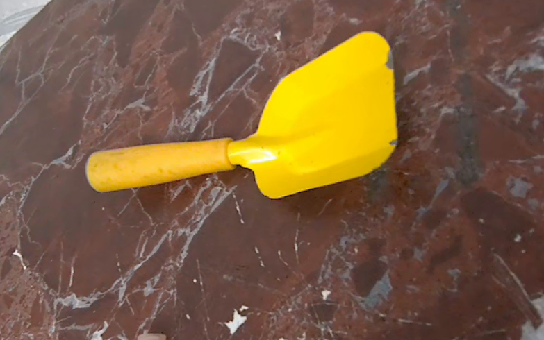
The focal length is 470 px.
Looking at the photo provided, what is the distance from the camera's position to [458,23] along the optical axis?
0.772ft

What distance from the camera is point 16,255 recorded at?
0.372 meters

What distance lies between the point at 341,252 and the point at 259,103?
107 millimetres

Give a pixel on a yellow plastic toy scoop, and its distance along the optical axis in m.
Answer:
(319, 122), 0.244 m

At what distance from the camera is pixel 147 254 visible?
0.958 feet

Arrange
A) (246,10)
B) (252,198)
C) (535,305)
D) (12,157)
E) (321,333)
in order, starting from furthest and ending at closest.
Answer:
(12,157)
(246,10)
(252,198)
(321,333)
(535,305)

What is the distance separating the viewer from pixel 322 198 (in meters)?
0.240

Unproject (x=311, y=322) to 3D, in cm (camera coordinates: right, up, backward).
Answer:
(1.8, -6.7, -21.8)

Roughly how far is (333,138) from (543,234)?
0.097 metres

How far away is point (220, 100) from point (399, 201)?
14.2cm

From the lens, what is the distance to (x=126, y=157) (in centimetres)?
28.9

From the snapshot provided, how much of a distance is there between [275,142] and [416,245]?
94mm

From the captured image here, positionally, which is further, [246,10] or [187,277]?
[246,10]

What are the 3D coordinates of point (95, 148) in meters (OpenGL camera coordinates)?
(-0.139, 0.015, -0.367)

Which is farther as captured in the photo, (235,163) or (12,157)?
(12,157)

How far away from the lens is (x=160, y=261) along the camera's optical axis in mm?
284

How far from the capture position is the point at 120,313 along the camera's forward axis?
28.6 centimetres

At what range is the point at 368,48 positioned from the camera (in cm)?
22.7
